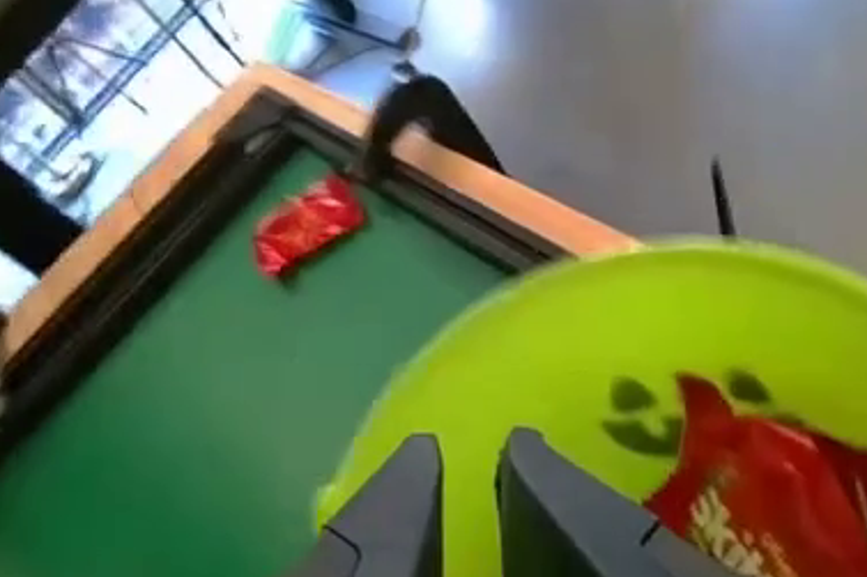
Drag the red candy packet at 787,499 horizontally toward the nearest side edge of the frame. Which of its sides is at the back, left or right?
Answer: left
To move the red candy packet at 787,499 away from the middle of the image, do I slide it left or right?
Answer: right
